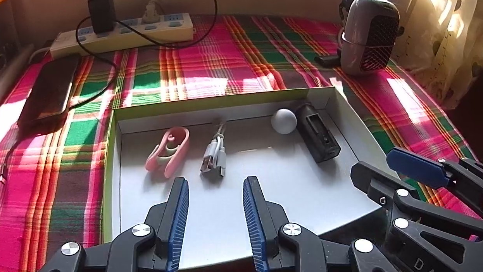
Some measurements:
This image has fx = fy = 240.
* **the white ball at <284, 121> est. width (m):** 0.025
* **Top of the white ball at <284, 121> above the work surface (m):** 0.027
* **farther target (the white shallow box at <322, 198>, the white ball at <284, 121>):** white ball
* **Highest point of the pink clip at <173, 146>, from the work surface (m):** 0.020
